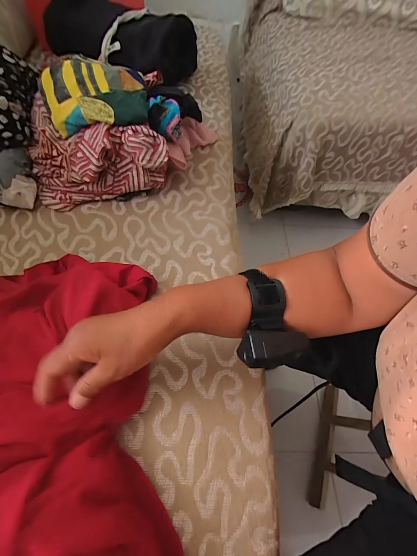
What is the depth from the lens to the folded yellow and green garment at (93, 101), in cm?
43.4
